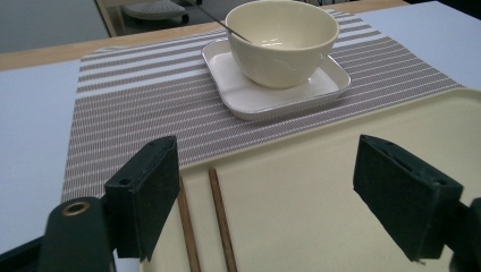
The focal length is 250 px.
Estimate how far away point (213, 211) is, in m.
0.191
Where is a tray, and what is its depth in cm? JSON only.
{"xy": [254, 102], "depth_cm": 27.4}
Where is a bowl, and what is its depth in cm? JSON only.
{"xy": [289, 30], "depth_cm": 31.0}
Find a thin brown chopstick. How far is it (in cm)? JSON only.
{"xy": [212, 172], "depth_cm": 21.0}
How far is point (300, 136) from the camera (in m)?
0.229
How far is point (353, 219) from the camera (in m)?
0.187
